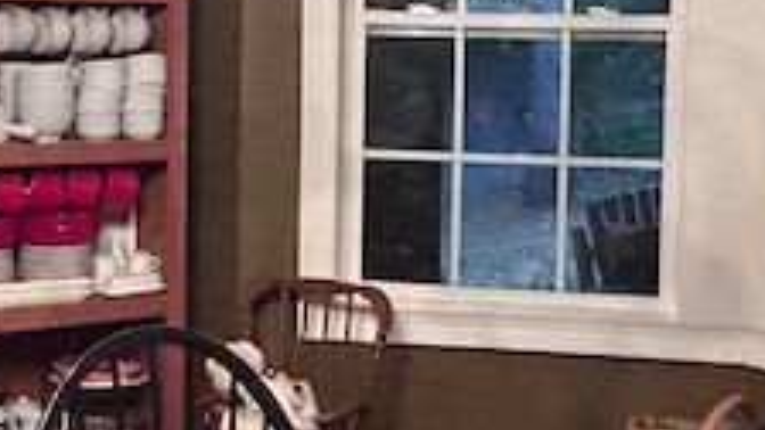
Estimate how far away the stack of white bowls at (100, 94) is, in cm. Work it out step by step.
Edges: (102, 58), (100, 141)
True span ≈ 18.1 cm
Span in pixels = √((102 - 100)² + (141 - 58)²) = 83 px
Focal length ≈ 1450 px
Distance from the camera = focal length × true span / span in pixels = 1450 × 18.1 / 83 = 316.2 cm
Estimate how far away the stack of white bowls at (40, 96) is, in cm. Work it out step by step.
Edges: (43, 62), (43, 142)
True span ≈ 17.2 cm
Span in pixels = 142 - 62 = 80 px
Distance from the camera = focal length × true span / span in pixels = 1450 × 17.2 / 80 = 311.8 cm
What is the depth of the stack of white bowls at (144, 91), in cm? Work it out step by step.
Edges: (146, 52), (142, 141)
True span ≈ 19.7 cm
Span in pixels = √((146 - 142)² + (141 - 52)²) = 89 px
Distance from the camera = focal length × true span / span in pixels = 1450 × 19.7 / 89 = 321.0 cm
